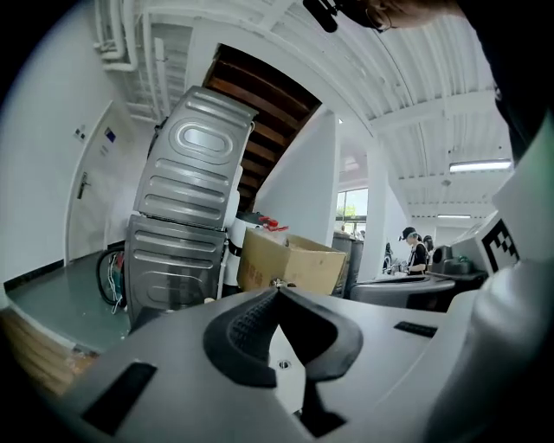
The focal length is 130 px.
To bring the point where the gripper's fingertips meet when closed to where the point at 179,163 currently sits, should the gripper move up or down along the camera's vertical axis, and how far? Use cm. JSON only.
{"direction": "up", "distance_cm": 34.9}

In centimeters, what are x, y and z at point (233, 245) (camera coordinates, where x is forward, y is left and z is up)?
(133.9, 46.5, -24.0)

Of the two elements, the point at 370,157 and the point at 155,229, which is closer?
the point at 155,229

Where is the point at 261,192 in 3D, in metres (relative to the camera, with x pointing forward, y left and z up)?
(2.356, 0.280, 0.557)

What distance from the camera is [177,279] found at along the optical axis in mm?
542

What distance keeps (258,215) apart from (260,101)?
1317 millimetres

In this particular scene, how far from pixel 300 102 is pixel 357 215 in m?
5.82

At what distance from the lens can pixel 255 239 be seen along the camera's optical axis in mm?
796

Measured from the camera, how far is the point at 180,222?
552mm

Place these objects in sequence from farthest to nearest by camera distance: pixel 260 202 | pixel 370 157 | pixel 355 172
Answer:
1. pixel 355 172
2. pixel 260 202
3. pixel 370 157

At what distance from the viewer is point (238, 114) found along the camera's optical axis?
0.66 meters

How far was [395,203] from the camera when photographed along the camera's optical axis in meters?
3.59

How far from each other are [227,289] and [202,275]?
793 millimetres

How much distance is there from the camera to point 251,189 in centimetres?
224.1

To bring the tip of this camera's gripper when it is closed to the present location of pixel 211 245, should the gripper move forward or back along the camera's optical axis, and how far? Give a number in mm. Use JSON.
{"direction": "forward", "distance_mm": 529}

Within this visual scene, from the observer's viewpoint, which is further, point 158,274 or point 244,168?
point 244,168

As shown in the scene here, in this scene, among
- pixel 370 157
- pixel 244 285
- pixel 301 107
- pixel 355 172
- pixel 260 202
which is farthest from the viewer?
pixel 355 172

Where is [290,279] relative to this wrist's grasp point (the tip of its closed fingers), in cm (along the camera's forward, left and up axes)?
(46.9, -5.4, -20.9)

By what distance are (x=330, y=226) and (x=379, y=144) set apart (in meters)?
1.59

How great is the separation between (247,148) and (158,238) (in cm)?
149.6

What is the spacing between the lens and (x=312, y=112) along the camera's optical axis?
49.03 inches

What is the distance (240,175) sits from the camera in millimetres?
856

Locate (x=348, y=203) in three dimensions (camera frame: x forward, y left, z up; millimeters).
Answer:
(6107, -3603, 965)

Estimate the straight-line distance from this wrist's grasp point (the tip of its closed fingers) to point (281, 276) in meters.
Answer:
0.50

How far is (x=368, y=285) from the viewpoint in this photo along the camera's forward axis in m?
0.10

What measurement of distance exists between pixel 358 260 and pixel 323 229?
0.99 metres

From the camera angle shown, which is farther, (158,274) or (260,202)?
(260,202)
